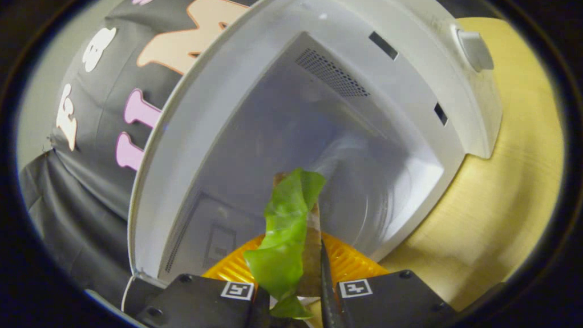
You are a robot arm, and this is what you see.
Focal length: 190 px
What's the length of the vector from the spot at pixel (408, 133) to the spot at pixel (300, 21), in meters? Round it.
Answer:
0.13m
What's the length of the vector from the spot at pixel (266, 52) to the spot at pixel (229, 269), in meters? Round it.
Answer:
0.13m
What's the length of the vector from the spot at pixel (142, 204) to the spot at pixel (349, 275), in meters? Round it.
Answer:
0.13m
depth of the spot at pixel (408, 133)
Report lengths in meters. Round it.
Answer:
0.13m
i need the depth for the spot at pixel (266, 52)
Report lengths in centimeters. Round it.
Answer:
7cm
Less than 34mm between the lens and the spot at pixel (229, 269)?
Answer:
no
